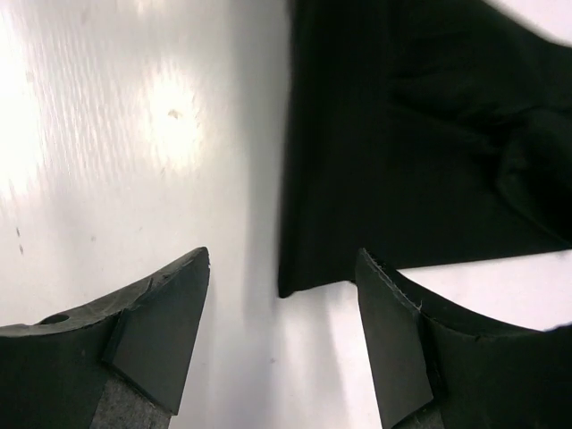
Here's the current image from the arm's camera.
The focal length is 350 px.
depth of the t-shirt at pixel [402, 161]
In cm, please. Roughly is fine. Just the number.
24

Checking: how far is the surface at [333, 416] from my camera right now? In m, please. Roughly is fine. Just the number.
0.22

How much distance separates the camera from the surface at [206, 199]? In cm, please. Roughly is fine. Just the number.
18

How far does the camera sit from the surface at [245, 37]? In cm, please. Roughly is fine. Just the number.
20

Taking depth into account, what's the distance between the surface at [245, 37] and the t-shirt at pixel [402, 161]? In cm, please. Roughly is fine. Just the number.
13

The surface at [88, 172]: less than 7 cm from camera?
No.

